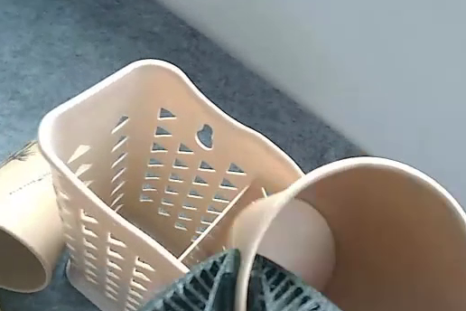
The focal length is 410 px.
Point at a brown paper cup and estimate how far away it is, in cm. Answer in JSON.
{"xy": [4, 212], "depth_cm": 21.1}
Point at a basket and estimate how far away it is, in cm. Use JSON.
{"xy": [154, 170], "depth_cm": 25.7}
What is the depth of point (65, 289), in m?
0.273
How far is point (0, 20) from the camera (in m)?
0.363
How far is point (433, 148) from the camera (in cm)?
40.5
